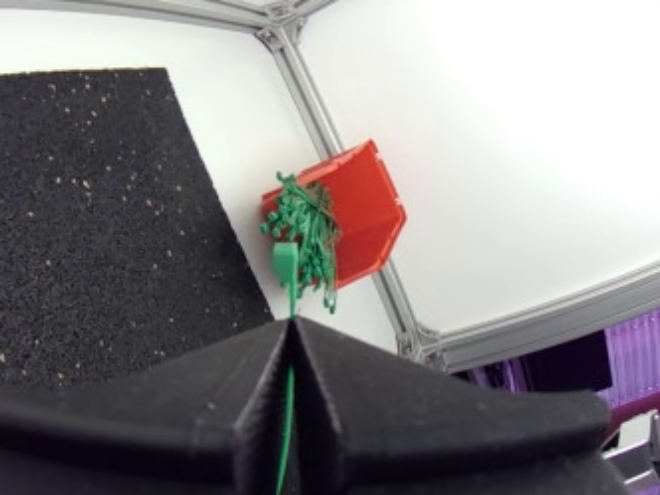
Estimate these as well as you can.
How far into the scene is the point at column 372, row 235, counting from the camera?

It's roughly 682 millimetres from the lens.

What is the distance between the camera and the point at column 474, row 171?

Close to 772 millimetres.

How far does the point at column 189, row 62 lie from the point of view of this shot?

543 millimetres.

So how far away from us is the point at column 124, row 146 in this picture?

Close to 389 millimetres.

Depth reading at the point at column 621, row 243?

The camera is 720 millimetres from the point at column 621, row 243.

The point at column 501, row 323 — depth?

The depth is 822 millimetres.

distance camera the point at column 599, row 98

Depth: 653 millimetres.

